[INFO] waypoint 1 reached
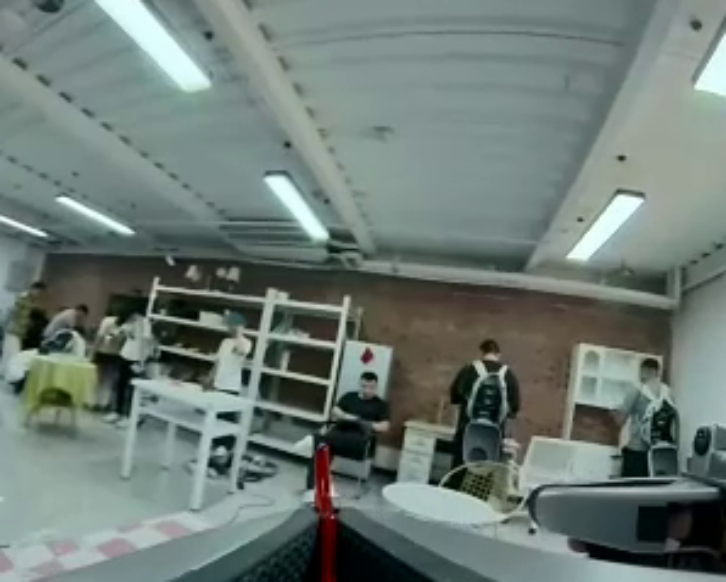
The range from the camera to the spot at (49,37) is 174 centimetres.
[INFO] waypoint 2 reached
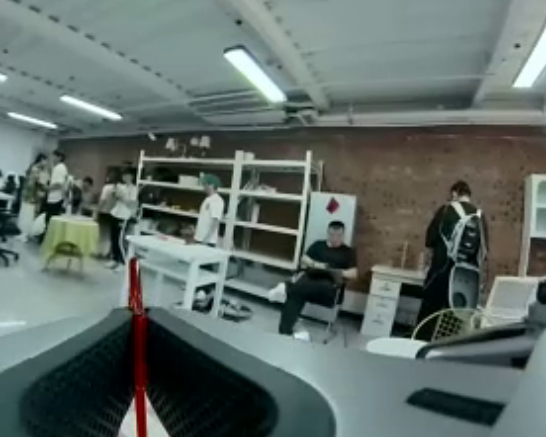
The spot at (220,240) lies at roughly 429 centimetres from the camera.
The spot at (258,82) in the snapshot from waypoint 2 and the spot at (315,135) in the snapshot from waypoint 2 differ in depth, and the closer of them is the spot at (258,82) in the snapshot from waypoint 2.
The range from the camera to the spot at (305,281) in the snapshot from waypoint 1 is 494 centimetres.
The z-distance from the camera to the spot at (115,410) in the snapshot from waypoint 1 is 378 centimetres.
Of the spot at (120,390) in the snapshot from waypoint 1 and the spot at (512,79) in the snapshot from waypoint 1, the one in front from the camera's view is the spot at (512,79) in the snapshot from waypoint 1.
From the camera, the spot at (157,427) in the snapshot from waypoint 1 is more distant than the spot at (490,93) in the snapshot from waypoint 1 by 179 centimetres.
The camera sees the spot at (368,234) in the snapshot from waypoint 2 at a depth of 418 centimetres.
